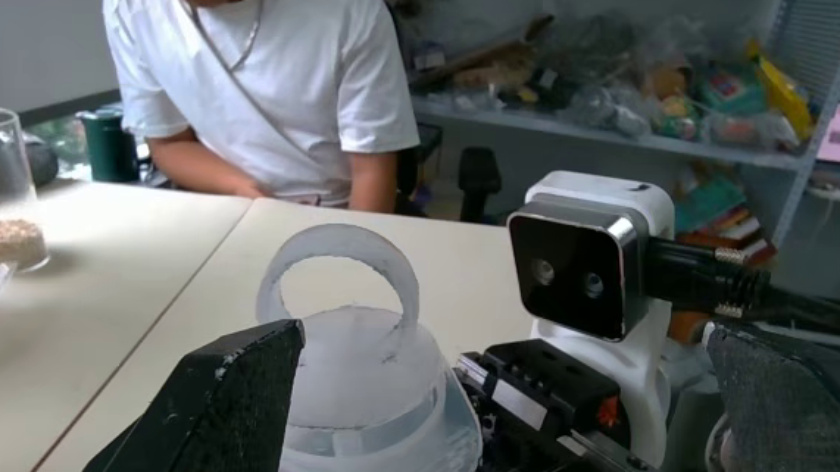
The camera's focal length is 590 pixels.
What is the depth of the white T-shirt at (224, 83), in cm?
93.7
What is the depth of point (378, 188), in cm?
92.0
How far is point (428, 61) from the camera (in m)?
1.411
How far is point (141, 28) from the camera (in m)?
0.850
